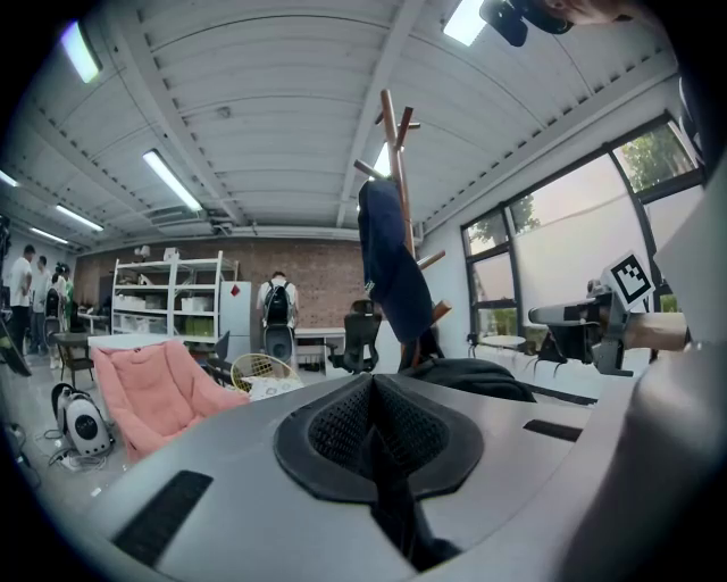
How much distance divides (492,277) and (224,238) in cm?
506.1

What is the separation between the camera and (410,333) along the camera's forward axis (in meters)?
0.241

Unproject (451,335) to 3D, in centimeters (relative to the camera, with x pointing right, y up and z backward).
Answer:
(160.4, -86.8, -305.0)

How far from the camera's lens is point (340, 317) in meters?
3.266

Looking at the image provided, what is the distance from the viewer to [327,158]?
1815mm

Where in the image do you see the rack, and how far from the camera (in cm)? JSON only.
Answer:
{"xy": [398, 171], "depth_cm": 30.7}

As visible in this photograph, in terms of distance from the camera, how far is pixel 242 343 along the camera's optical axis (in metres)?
2.232

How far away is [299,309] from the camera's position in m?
3.076

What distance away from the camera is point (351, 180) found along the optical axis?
6.678 feet

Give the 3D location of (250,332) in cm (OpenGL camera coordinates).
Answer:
(-182.1, -65.1, -233.1)

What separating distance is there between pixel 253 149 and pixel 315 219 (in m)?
1.767

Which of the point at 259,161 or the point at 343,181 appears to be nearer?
the point at 259,161

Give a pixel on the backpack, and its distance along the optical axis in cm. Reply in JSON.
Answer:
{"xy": [470, 374], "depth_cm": 20.5}

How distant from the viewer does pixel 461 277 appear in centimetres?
290.7

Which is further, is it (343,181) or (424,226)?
(424,226)

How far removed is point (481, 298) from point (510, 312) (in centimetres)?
57.7

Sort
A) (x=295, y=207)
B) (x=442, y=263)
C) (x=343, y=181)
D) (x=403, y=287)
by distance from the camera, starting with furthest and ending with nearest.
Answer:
(x=442, y=263) > (x=295, y=207) > (x=343, y=181) > (x=403, y=287)

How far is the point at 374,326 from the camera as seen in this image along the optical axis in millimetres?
1959

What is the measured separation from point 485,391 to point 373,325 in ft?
5.874
